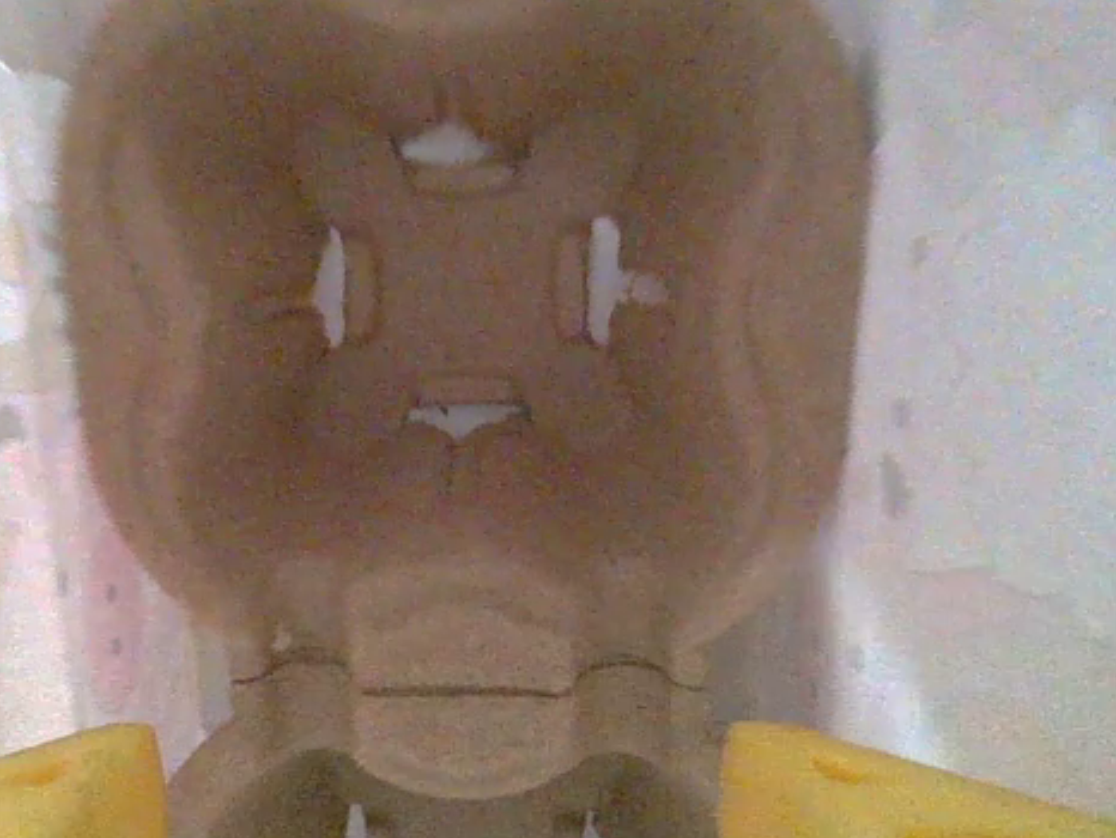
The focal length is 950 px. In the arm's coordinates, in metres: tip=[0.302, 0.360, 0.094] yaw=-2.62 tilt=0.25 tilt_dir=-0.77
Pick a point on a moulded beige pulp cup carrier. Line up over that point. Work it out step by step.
Moulded beige pulp cup carrier: pixel (379, 118)
Where the gripper would land: (460, 599)
Gap right in the picture ≈ -0.013 m
Gap up in the picture ≈ 0.068 m
Picture right, in the arm's axes = (cos(yaw), sin(yaw)) = (cos(-2.62), sin(-2.62)) = (-0.867, -0.498)
Picture up, in the arm's axes = (-sin(yaw), cos(yaw)) = (0.498, -0.867)
Move = gap right · picture right + gap up · picture up = -0.013 · (-0.867, -0.498) + 0.068 · (0.498, -0.867) = (0.045, -0.052) m
New position = tip + move = (0.302, 0.360) + (0.045, -0.052) = (0.347, 0.308) m
Distance to move = √(0.045² + (-0.052)²) = 0.069 m
Already lined up (within 0.02 m)? 0.069 ≥ 0.02, so no
